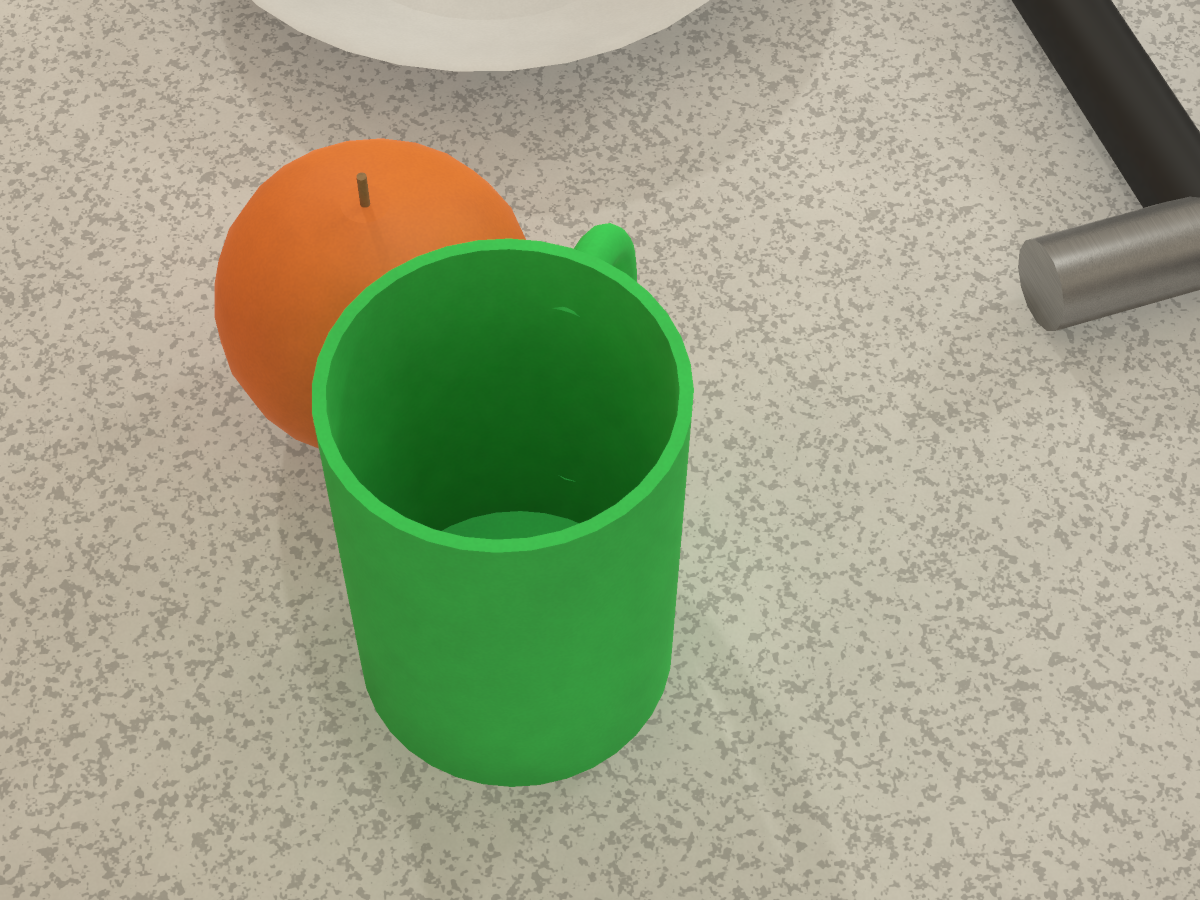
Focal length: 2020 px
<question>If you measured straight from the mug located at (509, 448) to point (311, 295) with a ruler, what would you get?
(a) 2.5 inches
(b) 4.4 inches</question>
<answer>a</answer>
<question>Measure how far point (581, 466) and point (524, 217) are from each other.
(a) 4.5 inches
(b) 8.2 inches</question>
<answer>a</answer>
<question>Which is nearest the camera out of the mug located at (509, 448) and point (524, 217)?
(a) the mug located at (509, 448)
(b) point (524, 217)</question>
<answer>a</answer>
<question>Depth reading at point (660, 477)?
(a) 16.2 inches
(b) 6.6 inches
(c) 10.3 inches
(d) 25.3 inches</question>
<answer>a</answer>
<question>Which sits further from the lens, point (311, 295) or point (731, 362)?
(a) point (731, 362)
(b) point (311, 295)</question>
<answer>a</answer>
